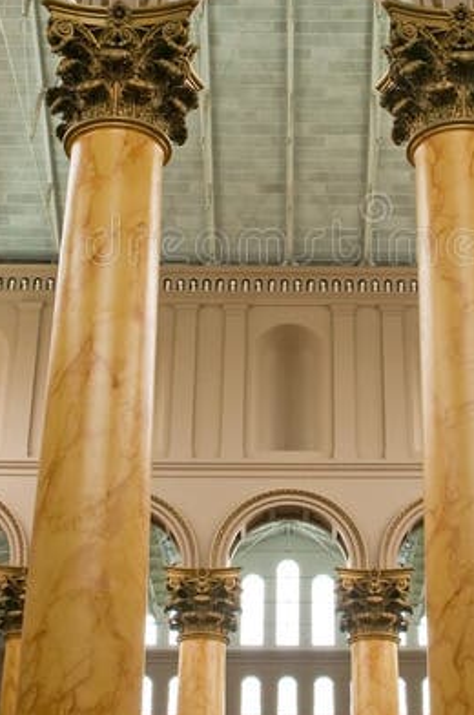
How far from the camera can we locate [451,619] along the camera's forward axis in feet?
32.2

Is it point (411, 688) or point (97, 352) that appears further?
point (411, 688)

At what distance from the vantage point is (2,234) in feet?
91.1

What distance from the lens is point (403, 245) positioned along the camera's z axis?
27581 millimetres

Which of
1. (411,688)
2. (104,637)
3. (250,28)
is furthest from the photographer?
(411,688)

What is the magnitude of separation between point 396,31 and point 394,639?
45.4 feet

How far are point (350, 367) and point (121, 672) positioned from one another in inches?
647

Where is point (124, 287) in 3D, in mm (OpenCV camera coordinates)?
(-838, -528, 11189)

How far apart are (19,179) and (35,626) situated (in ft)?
57.8

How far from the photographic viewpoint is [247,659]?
150 ft

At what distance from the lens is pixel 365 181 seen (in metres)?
26.5

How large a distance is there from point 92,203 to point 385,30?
13.2m

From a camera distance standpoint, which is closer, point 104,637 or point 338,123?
point 104,637

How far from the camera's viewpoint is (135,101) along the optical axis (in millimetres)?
12306

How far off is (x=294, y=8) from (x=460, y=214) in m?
12.9

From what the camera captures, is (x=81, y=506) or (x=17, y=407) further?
(x=17, y=407)

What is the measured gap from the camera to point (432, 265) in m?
11.3

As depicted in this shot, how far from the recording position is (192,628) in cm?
2405

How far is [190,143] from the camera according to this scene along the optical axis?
2600cm

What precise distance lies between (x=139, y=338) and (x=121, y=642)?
7.63 ft

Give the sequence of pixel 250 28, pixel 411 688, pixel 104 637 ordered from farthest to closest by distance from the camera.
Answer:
1. pixel 411 688
2. pixel 250 28
3. pixel 104 637

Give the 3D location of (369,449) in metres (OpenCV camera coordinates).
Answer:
(2.22, 1.54, 25.20)

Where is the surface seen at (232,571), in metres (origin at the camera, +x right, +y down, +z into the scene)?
(-0.06, 3.40, 24.20)
